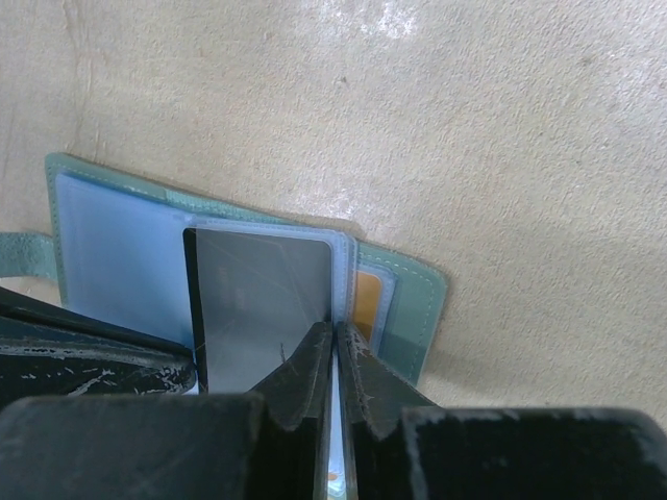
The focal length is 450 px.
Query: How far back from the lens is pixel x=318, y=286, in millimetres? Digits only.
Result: 149
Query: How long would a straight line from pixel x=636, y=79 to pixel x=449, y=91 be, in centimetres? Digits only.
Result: 4.3
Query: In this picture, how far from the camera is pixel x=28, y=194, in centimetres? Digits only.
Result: 19.3
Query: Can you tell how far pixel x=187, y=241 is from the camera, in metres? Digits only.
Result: 0.160
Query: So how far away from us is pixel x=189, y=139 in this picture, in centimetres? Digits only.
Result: 15.4
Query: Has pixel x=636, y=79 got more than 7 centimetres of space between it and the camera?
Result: yes
